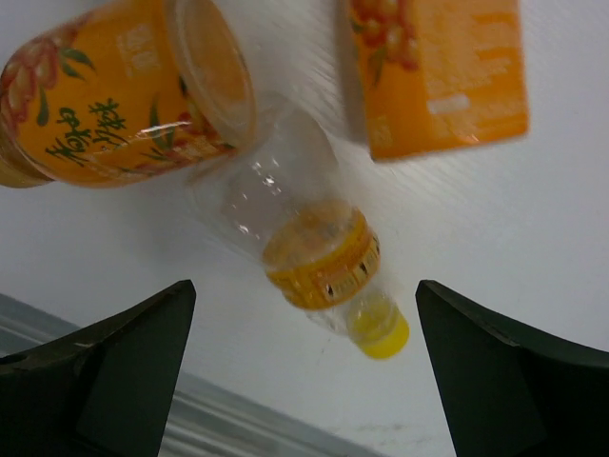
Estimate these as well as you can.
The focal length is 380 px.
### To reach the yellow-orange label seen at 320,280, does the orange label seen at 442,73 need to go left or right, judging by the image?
Left.

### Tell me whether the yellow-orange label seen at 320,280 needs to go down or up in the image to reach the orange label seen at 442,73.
Up.

